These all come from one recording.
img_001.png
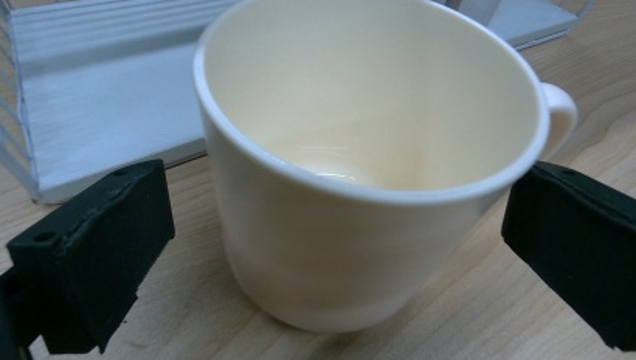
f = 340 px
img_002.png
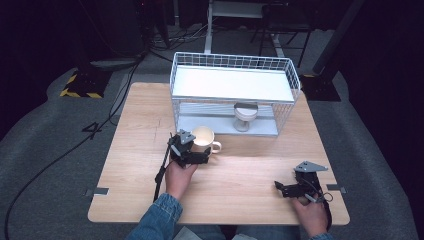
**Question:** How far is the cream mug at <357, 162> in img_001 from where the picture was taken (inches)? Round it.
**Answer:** 6 inches.

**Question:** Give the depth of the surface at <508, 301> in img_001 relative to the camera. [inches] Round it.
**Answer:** 6 inches.

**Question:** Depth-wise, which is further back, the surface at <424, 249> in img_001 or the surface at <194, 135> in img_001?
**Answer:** The surface at <194, 135> in img_001.

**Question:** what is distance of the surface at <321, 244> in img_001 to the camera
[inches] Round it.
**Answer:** 3 inches.

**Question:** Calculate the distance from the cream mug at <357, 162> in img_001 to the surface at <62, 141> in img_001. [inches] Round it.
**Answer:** 5 inches.

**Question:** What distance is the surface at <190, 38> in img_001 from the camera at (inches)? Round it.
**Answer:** 8 inches.

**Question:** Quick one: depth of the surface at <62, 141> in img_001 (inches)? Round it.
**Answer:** 6 inches.

